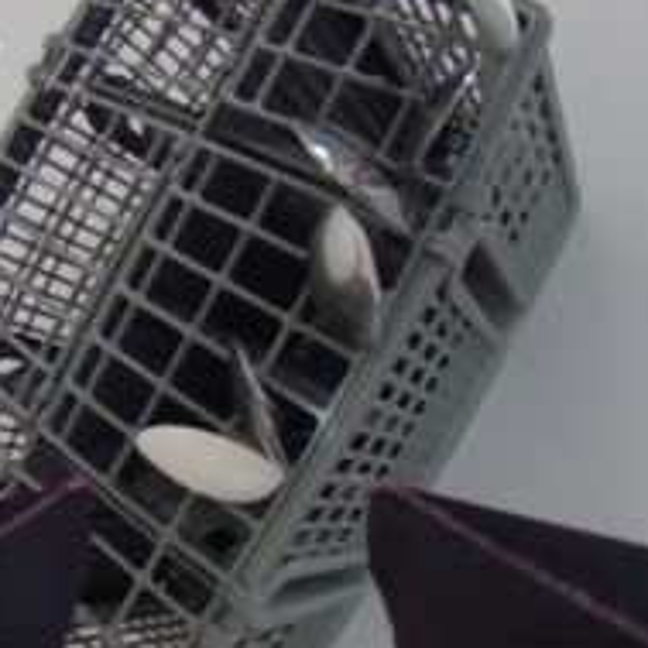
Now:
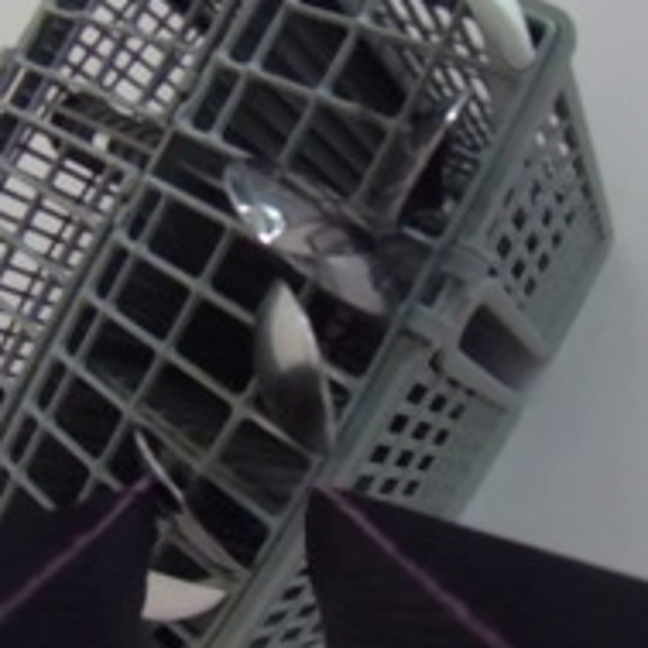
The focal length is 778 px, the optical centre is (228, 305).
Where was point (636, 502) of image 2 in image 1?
[606, 428]
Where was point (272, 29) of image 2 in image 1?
[302, 18]
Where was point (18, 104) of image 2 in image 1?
[65, 82]
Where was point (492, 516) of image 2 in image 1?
[480, 443]
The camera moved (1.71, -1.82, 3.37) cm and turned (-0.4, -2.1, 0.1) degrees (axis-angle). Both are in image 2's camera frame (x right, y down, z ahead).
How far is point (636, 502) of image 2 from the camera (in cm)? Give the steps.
In image 1: (606, 428)
Lens distortion: too large to triangulate
Depth by eye ~ 20.3 cm
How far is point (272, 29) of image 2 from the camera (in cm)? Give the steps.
In image 1: (302, 18)
Lens distortion: too large to triangulate
Depth by eye ~ 15.9 cm
